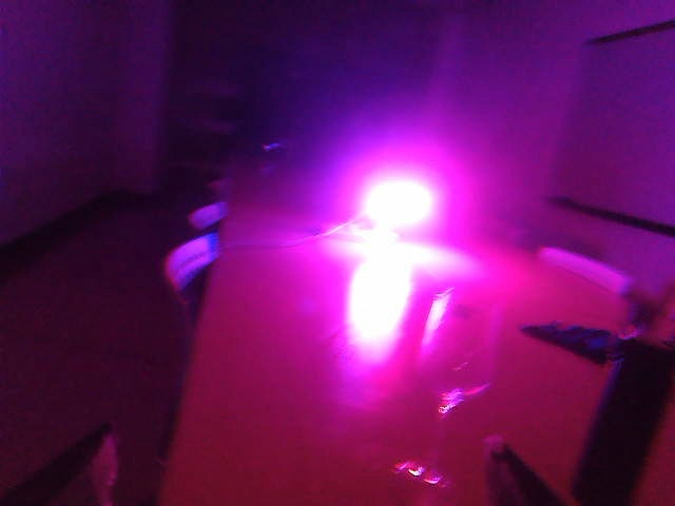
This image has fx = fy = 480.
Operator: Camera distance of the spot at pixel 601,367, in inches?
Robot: Close to 38.4 inches.
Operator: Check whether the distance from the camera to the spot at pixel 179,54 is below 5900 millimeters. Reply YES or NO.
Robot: YES
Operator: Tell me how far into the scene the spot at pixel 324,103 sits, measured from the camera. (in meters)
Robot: 3.539 meters, roughly.
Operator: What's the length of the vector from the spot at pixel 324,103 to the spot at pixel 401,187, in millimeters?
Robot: My estimate is 1752 millimeters.
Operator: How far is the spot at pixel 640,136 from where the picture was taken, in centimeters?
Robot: Approximately 225.9 centimeters.
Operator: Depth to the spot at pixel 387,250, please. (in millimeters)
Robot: About 1711 millimeters from the camera.
